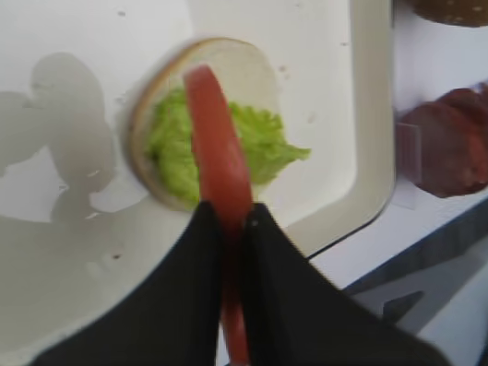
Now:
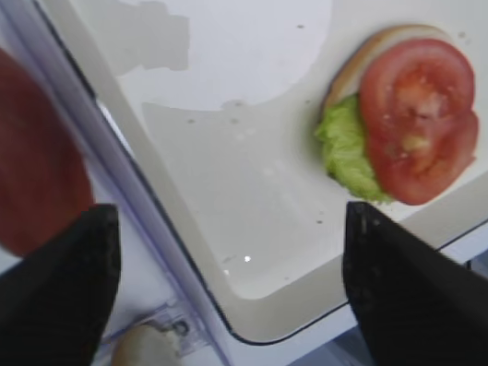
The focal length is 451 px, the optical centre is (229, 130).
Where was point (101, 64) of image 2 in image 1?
out of view
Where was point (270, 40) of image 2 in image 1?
[77, 18]
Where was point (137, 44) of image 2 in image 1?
out of view
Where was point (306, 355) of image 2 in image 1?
out of view
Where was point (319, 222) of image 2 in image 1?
[122, 257]
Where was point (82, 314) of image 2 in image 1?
on the gripper
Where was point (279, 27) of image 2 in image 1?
[88, 7]
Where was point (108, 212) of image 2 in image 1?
on the gripper
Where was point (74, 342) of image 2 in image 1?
on the gripper
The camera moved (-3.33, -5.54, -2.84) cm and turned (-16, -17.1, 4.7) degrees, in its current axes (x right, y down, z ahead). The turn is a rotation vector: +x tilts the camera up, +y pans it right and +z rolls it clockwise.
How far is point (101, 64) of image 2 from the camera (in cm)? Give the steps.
Same point in image 1: out of view, so can't triangulate
Depth ≈ 19.3 cm
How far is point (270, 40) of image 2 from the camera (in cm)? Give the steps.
Same point in image 1: (77, 18)
Lens distortion: small
Corrected for the turn = (77, 18) rotated by (16, 17.1, -4.7) degrees = (195, -110)
Parallax in y = -110 − 40 = -150 px
Pixels from centre = -110 − 130 = -240 px
Depth = (focal length × move down − pixels from centre × move ahead) ÷ parallax = (451 × (-5.54) − (-240) × (-2.84)) ÷ (-150) = (-2498.54 − 681.6) ÷ (-150) = -3180.14 ÷ (-150) = 21.2 cm
